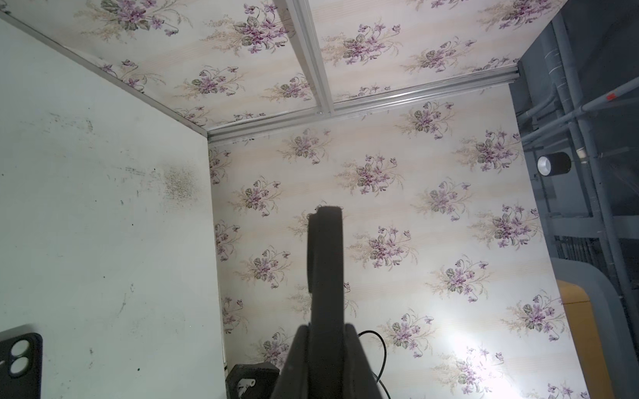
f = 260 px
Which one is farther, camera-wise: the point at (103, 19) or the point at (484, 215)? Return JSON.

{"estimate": "point at (484, 215)"}

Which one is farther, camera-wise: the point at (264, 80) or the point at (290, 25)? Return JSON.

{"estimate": "point at (264, 80)"}

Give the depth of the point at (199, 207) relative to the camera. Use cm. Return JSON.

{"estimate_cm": 71.2}

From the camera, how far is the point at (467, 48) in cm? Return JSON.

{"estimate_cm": 63.8}

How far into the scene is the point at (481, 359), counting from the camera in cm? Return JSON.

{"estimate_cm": 72.5}

